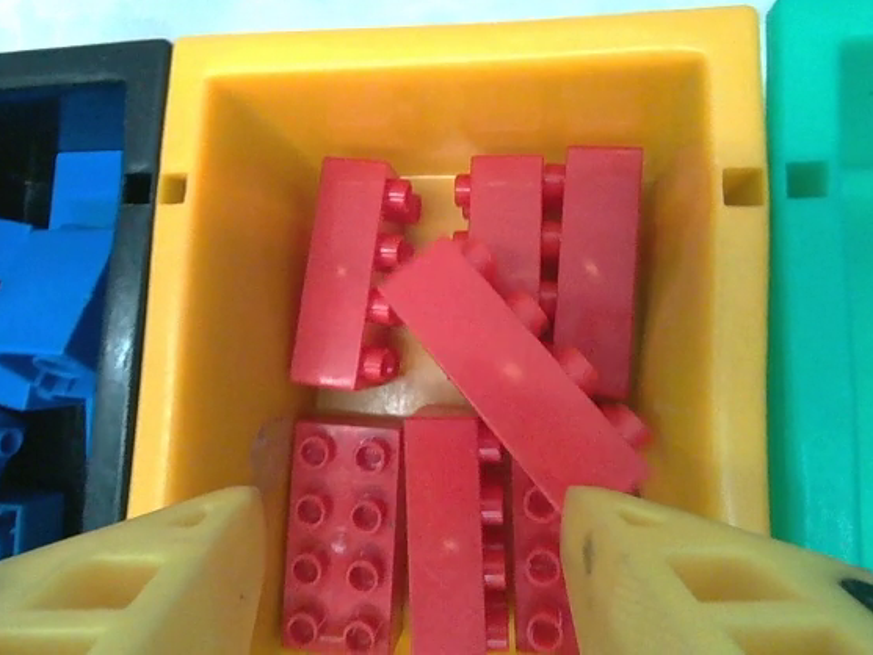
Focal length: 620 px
Along the direction of approach, how far does the orange-yellow bin at (472, 44) lie ahead of the tips?
Answer: 6cm
